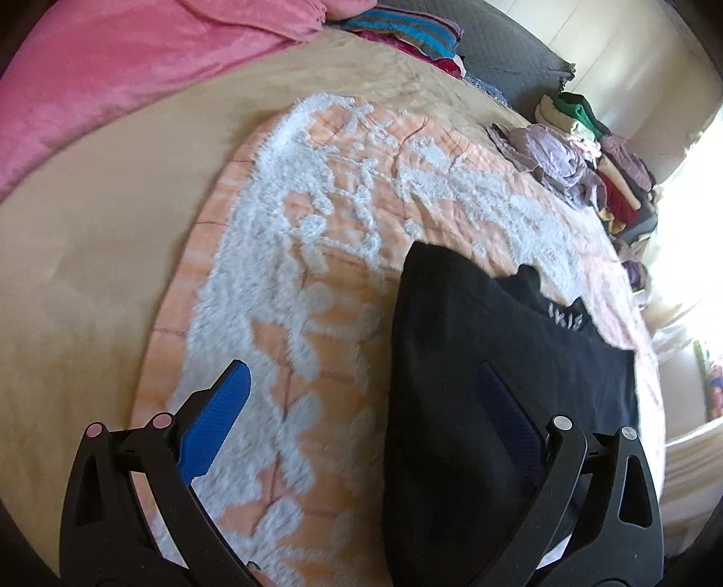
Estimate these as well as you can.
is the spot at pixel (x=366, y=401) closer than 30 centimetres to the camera yes
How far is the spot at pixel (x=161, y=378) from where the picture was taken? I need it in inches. 4.2 inches
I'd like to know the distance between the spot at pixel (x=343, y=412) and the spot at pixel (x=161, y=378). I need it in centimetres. 9.7 centimetres
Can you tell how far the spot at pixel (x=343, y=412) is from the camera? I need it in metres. 0.136 metres
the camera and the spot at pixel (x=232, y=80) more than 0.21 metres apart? yes
